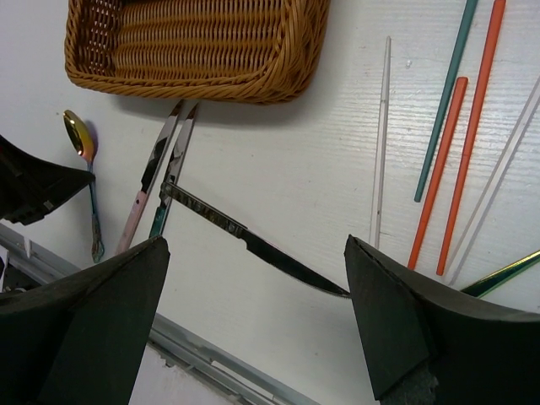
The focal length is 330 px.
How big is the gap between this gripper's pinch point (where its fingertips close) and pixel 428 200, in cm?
15.0

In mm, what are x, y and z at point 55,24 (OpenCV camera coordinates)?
(-327, -279, 497)

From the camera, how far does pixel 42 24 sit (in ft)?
1.692

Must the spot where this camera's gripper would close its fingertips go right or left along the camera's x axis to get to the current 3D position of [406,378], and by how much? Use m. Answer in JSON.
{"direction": "right", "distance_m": 0.041}

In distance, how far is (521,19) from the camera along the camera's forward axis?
0.212 m

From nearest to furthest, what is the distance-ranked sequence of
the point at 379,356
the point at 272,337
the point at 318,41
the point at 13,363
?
the point at 13,363, the point at 379,356, the point at 318,41, the point at 272,337

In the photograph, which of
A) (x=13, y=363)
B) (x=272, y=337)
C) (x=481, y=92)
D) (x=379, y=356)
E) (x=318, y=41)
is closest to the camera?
(x=13, y=363)

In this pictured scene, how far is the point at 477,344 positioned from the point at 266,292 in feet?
0.857

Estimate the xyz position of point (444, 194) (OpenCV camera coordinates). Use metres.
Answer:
(0.124, -0.009, 0.234)

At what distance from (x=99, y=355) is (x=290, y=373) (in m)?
0.241

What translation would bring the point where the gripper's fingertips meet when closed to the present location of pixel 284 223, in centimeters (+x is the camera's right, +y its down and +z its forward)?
(1.9, -0.3, 14.9)

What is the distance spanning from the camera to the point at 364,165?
262 mm

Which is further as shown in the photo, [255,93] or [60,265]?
[60,265]

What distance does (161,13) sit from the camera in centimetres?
37.0

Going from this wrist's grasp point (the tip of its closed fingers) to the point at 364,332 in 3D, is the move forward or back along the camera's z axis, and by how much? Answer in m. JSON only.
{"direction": "back", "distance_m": 0.028}

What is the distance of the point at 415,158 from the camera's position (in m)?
0.243

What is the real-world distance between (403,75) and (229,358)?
0.993ft

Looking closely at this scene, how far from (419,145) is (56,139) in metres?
0.505

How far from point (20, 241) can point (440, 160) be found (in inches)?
25.56

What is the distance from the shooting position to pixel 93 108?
448 mm

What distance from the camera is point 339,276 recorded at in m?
0.272

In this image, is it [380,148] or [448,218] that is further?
[380,148]

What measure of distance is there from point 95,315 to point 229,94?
206 millimetres

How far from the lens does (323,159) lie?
0.919 ft

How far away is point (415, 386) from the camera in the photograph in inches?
3.12

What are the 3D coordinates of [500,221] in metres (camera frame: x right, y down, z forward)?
(0.153, 0.009, 0.217)

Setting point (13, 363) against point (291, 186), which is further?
point (291, 186)
